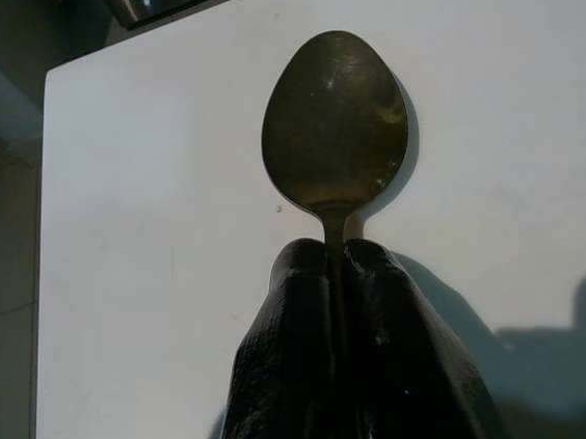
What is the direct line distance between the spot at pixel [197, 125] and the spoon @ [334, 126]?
approx. 5.3 cm
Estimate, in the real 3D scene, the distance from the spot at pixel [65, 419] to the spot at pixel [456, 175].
approx. 13.2 cm
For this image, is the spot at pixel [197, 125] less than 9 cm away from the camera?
nope
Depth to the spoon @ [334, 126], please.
approx. 12.3 cm
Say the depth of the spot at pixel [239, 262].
approx. 12.5 cm
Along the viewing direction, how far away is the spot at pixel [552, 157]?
approx. 11.6 cm
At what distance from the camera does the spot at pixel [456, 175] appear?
approx. 11.8 cm
